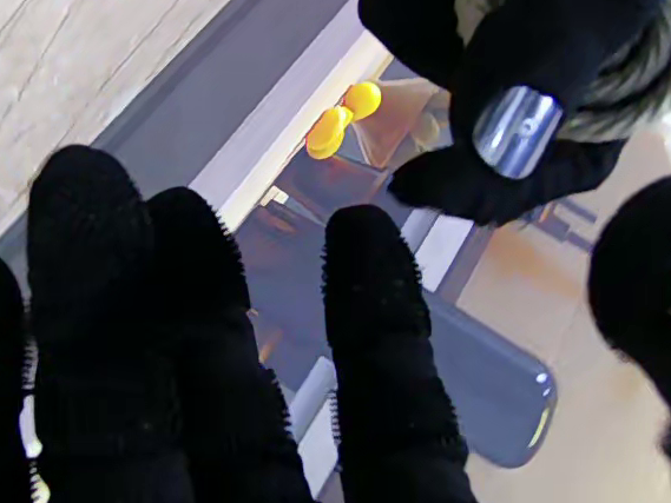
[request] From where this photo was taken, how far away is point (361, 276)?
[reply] Roughly 0.124 m from the viewpoint.
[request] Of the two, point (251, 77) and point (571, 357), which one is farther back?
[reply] It's point (251, 77).
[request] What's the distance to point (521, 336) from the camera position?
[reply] The depth is 0.479 m.
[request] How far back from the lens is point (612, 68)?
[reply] It's about 0.135 m away.
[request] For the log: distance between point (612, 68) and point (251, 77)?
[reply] About 0.451 m.
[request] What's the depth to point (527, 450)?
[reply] Depth: 0.442 m.
